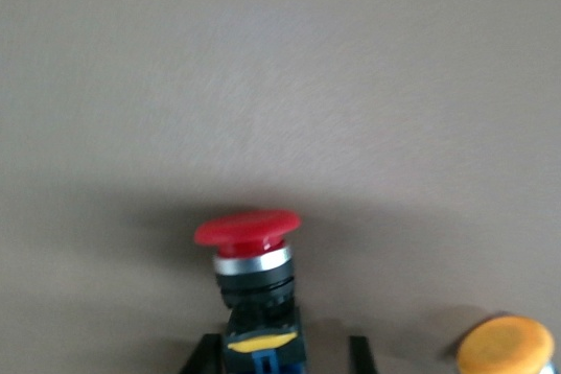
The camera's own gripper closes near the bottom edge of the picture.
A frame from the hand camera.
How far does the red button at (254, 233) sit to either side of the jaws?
Roughly 1.0 centimetres left for the red button at (254, 233).

